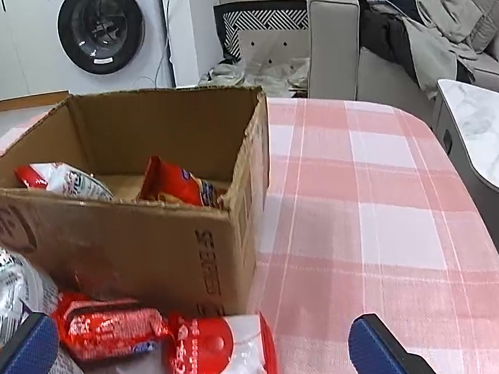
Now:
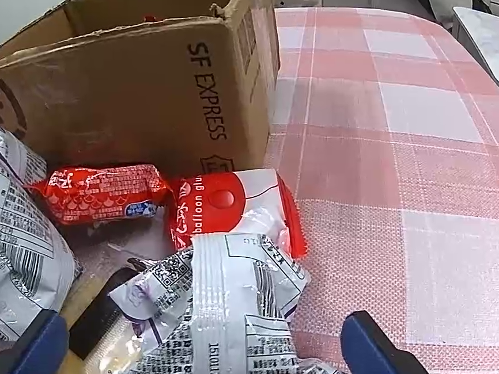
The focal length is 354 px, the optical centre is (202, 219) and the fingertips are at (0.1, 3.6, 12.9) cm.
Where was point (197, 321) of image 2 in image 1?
out of view
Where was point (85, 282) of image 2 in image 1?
out of view
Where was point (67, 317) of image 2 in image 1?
out of view
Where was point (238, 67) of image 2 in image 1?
[236, 247]
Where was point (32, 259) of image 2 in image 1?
out of view
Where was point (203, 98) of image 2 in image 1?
[203, 267]
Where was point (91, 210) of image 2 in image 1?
[106, 351]
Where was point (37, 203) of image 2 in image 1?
[62, 349]
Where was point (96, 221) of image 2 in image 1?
[109, 358]
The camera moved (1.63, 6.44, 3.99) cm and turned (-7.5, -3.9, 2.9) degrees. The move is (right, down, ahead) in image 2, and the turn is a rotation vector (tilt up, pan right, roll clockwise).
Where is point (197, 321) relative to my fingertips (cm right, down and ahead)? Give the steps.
In image 1: out of view, so can't triangulate
Depth ≈ 11.1 cm
Right of the camera = (x - centre x) * depth / focal length = (197 - 202) * 11.1 / 354 = -0.2 cm
Down from the camera = (y - centre y) * depth / focal length = (321 - 219) * 11.1 / 354 = 3.2 cm
Offset = (right, down, depth) - fingertips = (-0.2, 3.2, 11.1) - (0.1, 3.6, 12.9) = (-0.3, -0.4, -1.8) cm
Between the fingers? yes
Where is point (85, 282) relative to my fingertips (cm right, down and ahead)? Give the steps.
In image 1: out of view, so can't triangulate
Depth ≈ 18.9 cm
Right of the camera ≈ -6.6 cm
Down from the camera ≈ 3.6 cm
Offset = (right, down, depth) - fingertips = (-6.6, 3.6, 18.9) - (0.1, 3.6, 12.9) = (-6.7, 0.0, 6.0) cm
Between the fingers? no
